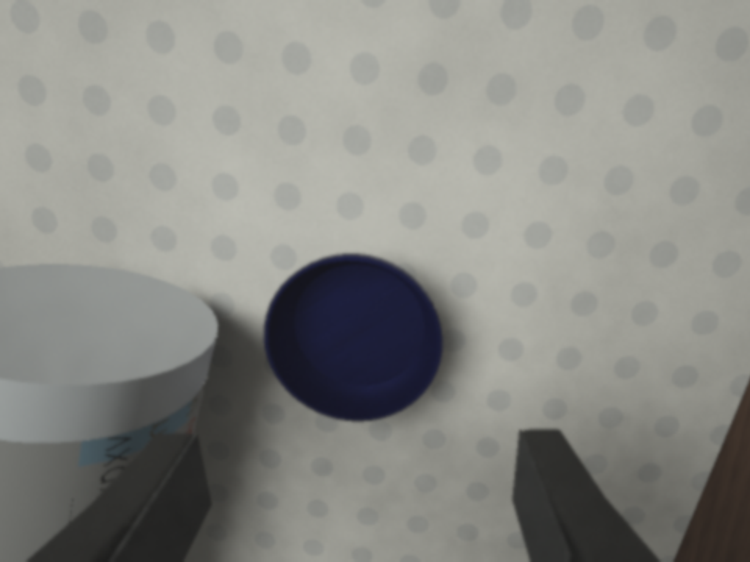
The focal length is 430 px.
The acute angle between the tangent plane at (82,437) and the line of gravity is 52°.
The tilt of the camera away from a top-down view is 18°.
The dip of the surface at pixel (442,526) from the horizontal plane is 0°.
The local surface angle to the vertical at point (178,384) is 15°.
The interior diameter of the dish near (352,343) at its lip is 2 inches.
